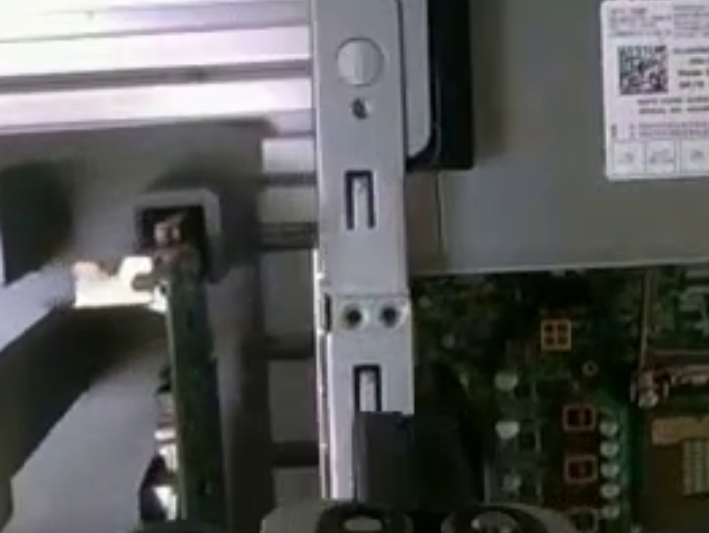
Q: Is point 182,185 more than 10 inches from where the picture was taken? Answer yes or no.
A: yes
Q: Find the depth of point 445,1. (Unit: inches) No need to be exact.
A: Roughly 8 inches.
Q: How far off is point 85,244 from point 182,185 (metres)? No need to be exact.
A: Estimated: 0.04 metres.
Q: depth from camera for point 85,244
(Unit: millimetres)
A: Depth: 373 millimetres.
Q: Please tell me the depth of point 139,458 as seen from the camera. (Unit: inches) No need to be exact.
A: It's 15 inches away.
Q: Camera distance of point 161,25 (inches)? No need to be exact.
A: Roughly 15 inches from the viewpoint.
